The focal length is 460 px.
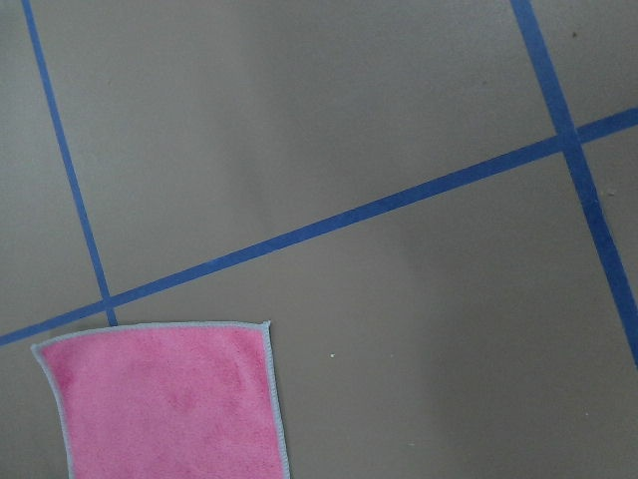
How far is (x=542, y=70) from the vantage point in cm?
27.9

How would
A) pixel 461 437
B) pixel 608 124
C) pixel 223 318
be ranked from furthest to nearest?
pixel 223 318, pixel 461 437, pixel 608 124

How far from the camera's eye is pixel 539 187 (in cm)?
28.3

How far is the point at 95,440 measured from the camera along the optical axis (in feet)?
1.444

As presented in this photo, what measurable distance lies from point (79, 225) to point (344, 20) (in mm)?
305

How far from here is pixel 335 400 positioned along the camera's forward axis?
34.3 centimetres

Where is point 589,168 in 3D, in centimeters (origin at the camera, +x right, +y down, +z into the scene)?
(16.0, -4.1, 27.2)

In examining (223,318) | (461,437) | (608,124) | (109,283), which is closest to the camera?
(608,124)

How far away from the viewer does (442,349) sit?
31.1 centimetres

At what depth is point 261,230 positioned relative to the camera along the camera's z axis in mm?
360

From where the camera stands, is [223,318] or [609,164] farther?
[223,318]

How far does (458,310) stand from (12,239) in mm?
447

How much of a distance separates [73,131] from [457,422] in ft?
1.361

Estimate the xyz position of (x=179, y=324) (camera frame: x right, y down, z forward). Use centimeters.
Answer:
(-11.9, 7.4, 39.3)

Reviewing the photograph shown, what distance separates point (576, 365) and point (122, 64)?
1.392 feet

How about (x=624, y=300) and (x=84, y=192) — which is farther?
(x=84, y=192)

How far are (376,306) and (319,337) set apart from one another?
0.169 ft

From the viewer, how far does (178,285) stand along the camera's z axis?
0.394 metres

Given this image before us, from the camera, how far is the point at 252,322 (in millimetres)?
367

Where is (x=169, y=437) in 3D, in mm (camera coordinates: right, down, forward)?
(-131, 175, 403)

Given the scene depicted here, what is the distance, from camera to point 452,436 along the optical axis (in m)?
0.311

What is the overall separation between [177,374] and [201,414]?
0.039 m

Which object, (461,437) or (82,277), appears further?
(82,277)
